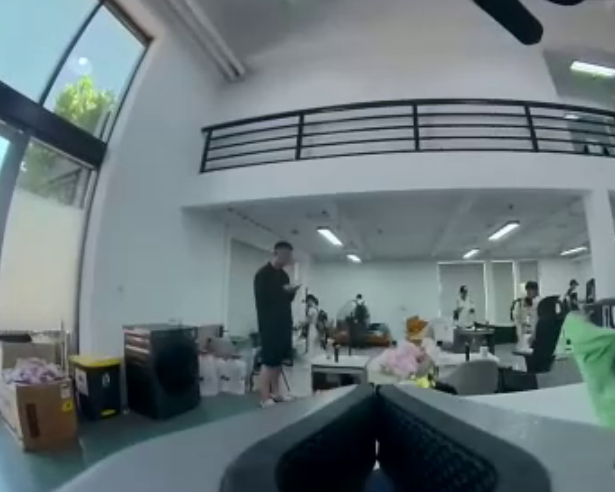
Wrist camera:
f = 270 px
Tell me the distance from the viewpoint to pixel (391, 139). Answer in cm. ~300.0 cm
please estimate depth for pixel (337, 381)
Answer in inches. ~104.1 in
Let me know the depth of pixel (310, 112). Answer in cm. ~338.4 cm
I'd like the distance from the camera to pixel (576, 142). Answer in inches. ~85.4 in
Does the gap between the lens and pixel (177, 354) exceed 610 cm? No
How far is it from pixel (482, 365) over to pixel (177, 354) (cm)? ~261.8 cm
